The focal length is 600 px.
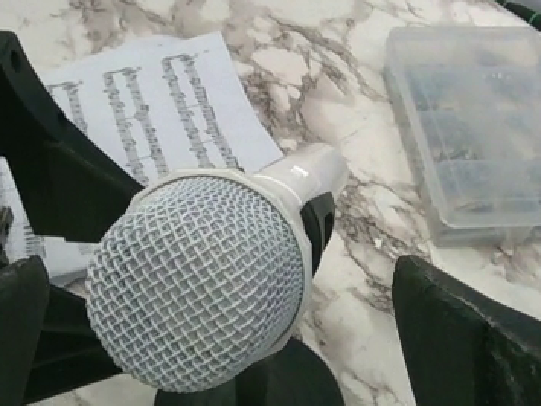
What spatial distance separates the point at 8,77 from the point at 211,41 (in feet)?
1.140

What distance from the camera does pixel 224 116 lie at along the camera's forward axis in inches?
19.53

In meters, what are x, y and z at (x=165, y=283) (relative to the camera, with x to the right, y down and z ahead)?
(-0.021, 0.016, 0.118)

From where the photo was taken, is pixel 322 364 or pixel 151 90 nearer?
pixel 322 364

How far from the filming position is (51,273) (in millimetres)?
389

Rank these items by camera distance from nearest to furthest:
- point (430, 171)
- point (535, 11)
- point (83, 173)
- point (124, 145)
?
1. point (83, 173)
2. point (430, 171)
3. point (124, 145)
4. point (535, 11)

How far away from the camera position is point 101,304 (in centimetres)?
12.2

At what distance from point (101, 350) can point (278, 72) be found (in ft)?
1.214

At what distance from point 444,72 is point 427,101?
0.040 meters

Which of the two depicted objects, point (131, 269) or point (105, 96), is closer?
point (131, 269)

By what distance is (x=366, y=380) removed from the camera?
0.373 meters

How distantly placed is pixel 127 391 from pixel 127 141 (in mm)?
203

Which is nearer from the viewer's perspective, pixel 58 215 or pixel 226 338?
pixel 226 338

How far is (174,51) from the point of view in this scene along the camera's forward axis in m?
0.528

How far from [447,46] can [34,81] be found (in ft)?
1.241

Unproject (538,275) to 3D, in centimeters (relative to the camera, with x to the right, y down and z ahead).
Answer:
(18.7, 5.1, 42.8)

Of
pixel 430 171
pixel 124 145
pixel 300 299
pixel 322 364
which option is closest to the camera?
pixel 300 299

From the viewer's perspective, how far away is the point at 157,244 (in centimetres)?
12.0

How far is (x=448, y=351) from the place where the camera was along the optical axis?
11.3 cm

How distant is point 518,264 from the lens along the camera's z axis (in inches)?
17.00

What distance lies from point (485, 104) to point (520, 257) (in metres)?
0.121

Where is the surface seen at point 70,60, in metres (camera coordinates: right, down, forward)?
(-0.181, -0.129, 0.529)

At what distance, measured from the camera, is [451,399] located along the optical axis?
11.3 cm
